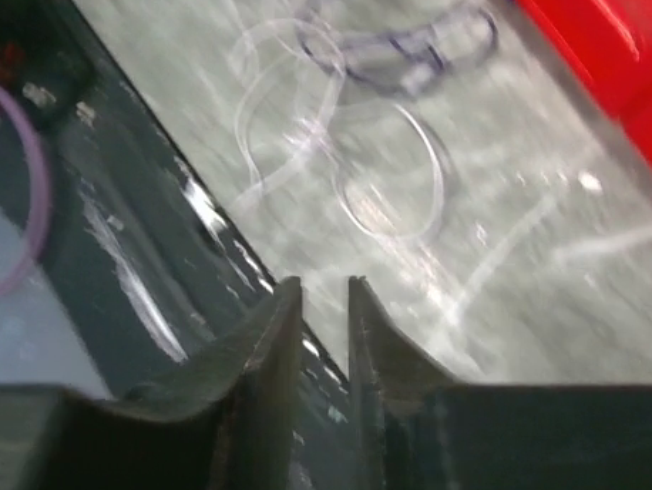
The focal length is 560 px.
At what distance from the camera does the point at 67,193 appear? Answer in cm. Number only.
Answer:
34.1
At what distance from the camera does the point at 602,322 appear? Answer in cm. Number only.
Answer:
21.0
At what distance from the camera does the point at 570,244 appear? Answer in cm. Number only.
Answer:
21.6
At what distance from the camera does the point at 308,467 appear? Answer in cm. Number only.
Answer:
26.2
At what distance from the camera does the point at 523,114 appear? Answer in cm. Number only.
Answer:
22.7
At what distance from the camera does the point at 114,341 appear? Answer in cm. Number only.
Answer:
31.7
